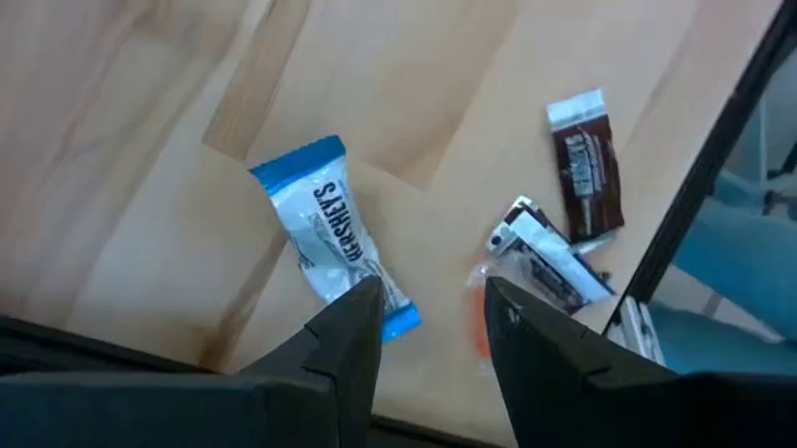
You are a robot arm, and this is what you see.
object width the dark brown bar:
2.9cm
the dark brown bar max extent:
7.5cm
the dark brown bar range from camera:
19.3cm
